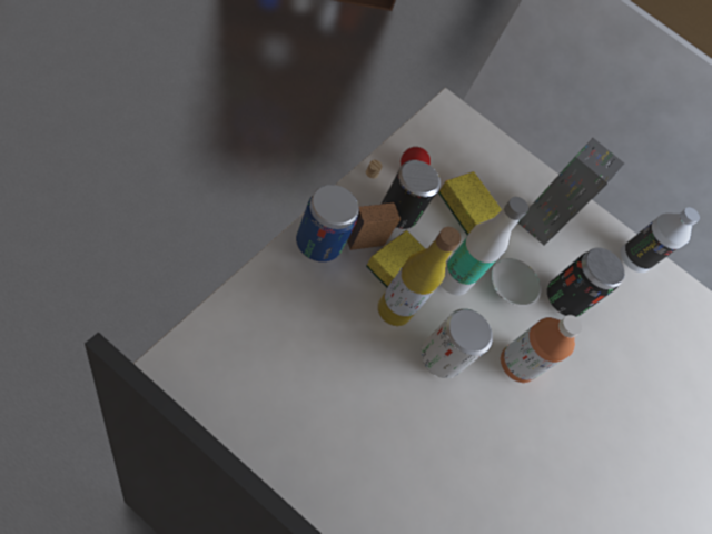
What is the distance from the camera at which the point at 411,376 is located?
37.97 inches

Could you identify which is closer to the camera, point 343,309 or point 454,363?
point 454,363

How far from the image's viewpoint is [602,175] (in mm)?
1015

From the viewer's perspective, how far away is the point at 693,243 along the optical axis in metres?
1.54

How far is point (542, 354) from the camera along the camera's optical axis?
0.93m

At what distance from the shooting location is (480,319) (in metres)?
0.92

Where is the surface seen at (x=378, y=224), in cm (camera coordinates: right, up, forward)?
(3.7, 6.9, 99.5)

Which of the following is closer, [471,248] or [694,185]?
[471,248]

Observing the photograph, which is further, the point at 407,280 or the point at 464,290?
the point at 464,290

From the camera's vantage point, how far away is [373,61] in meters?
2.71

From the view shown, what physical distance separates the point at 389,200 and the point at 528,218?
28.6 centimetres

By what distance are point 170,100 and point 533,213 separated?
1623 millimetres

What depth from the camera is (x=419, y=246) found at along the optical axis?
1.05 metres

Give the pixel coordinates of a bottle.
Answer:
(482,248)

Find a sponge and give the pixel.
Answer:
(468, 200)

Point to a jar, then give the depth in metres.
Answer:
(327, 223), 0.925 metres

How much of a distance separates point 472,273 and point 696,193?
0.79 metres

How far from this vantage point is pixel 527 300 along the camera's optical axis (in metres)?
1.08

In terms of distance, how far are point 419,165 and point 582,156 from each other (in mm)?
269

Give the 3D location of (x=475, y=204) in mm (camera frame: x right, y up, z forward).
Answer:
(219, 115, 1128)
